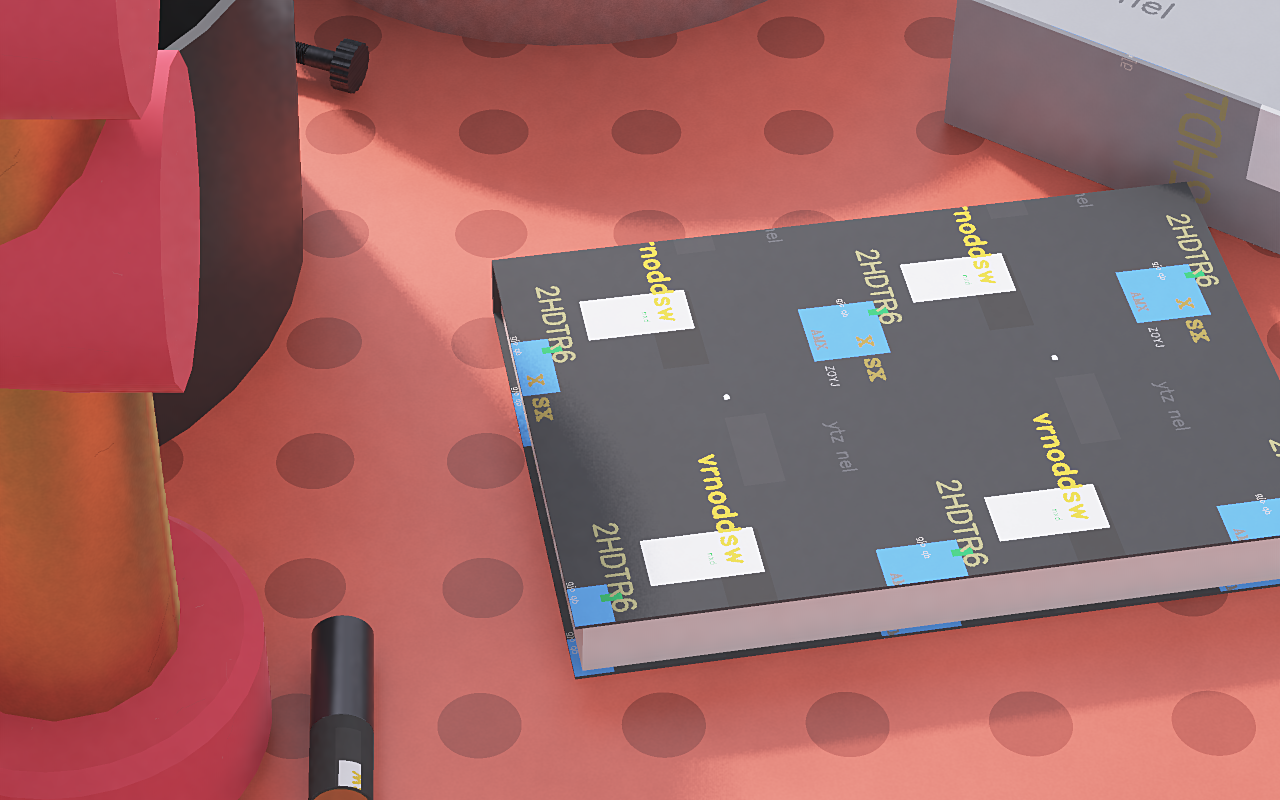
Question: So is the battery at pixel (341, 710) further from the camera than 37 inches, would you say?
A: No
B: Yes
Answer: A

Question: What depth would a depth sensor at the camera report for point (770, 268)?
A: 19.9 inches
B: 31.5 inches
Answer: B

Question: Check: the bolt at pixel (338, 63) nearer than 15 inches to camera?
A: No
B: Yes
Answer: A

